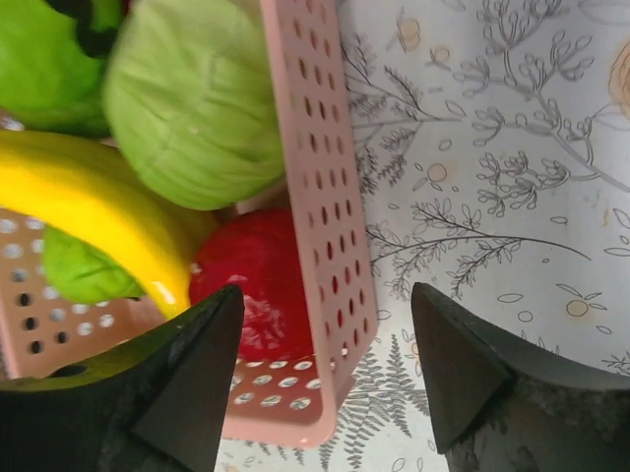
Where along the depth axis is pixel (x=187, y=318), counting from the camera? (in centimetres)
11.0

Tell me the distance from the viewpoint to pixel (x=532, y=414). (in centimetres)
6.1

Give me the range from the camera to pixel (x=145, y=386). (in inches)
2.9

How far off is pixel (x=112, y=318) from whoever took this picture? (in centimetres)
30.3

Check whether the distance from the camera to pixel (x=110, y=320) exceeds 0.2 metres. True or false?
True.

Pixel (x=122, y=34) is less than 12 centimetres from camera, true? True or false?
False.

